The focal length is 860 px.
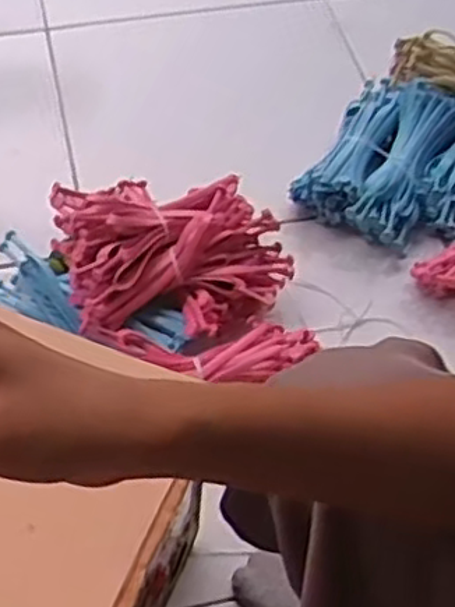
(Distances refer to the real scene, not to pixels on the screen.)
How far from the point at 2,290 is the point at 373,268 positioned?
1.334 ft

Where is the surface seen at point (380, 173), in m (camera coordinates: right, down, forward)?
(0.166, -0.141, 0.942)

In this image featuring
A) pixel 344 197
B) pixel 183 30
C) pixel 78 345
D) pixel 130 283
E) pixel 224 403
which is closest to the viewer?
pixel 224 403

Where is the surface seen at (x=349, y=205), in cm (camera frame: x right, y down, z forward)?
(13.0, -10.4, 92.0)

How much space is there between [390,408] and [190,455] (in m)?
0.090

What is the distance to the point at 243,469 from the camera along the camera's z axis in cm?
32.8

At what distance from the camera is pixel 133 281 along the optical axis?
830mm

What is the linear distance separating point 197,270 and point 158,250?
4.3 centimetres

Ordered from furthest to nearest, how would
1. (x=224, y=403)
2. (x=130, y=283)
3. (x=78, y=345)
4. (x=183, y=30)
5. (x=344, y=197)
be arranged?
1. (x=183, y=30)
2. (x=344, y=197)
3. (x=130, y=283)
4. (x=78, y=345)
5. (x=224, y=403)

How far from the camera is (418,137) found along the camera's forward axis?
0.957m

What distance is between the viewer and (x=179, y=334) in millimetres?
848

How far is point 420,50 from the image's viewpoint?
1.053m

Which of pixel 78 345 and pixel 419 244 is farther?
pixel 419 244

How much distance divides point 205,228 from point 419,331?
262 mm

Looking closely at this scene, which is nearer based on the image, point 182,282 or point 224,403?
point 224,403

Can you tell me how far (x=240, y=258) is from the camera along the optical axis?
0.852 metres

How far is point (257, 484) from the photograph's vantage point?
0.339m

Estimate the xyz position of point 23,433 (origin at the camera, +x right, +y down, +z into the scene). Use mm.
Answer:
(-67, 42, 275)

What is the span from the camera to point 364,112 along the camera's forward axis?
0.988 m

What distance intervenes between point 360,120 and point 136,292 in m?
0.345

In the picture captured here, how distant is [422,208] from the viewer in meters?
0.929

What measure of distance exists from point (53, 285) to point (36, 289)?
18mm

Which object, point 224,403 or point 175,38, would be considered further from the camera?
point 175,38
